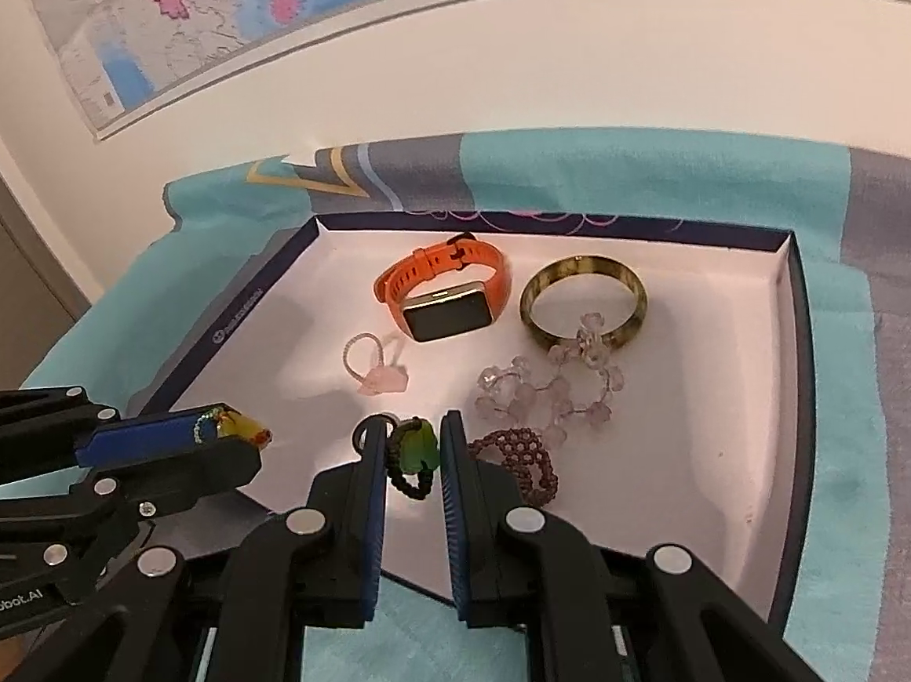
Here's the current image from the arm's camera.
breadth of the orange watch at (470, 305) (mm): 63
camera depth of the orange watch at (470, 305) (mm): 229
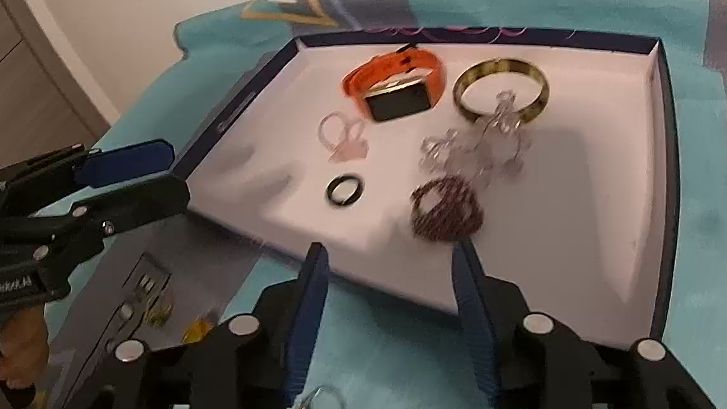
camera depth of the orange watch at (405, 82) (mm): 241
